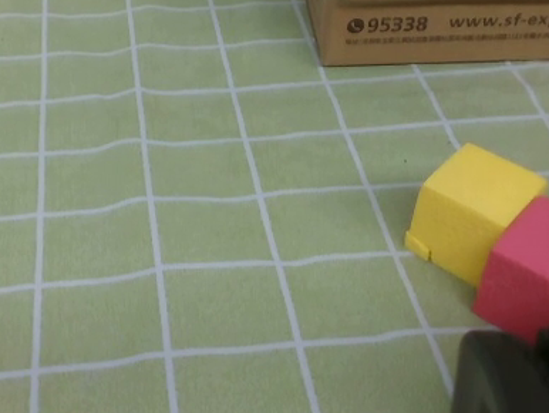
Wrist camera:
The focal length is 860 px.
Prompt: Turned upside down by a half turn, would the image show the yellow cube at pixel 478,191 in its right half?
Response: No.

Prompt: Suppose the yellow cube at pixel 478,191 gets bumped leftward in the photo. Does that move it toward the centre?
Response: Yes.

